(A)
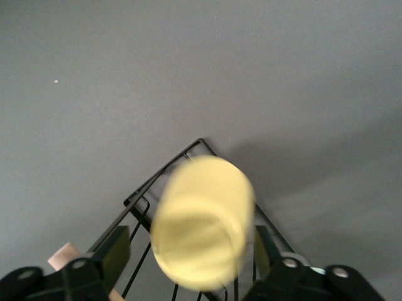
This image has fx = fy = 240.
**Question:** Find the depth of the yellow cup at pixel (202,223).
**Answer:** about 0.154 m

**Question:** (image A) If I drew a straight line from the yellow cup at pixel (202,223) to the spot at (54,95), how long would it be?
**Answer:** about 0.261 m

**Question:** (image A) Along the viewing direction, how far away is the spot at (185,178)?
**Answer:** about 0.199 m

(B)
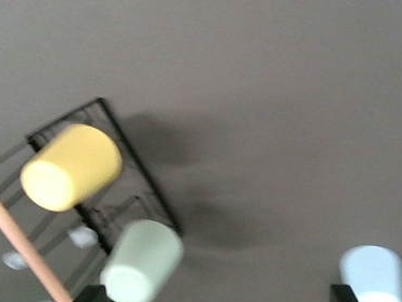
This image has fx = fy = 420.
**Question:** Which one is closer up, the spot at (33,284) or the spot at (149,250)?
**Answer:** the spot at (149,250)

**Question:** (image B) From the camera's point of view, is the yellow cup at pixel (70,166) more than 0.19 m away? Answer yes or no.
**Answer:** yes

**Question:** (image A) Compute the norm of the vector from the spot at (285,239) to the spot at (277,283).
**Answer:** about 0.235 m

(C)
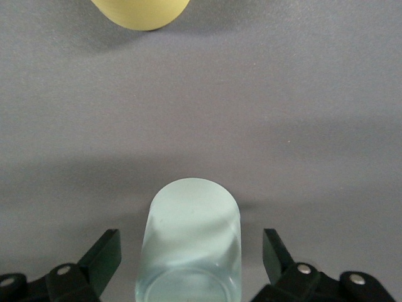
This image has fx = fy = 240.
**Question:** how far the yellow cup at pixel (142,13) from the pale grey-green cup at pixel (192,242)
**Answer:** about 0.138 m

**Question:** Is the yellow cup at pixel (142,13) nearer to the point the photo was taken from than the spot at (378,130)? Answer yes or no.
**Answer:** yes

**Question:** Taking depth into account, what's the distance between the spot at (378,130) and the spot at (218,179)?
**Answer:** about 0.134 m

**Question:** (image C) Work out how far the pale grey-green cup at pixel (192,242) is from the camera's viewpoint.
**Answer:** about 0.132 m

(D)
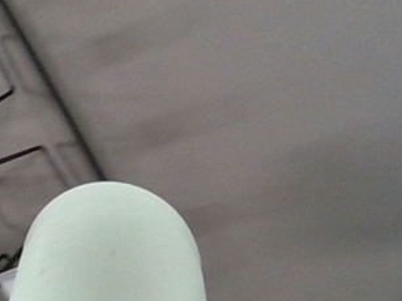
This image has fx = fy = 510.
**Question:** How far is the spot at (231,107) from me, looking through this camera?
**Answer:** about 0.370 m

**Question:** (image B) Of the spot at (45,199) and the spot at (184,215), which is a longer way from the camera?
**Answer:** the spot at (184,215)

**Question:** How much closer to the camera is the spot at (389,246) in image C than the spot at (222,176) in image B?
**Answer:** 0.340 m

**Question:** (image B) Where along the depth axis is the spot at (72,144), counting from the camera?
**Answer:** about 0.463 m

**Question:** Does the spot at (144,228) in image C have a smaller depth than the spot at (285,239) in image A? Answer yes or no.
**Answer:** yes

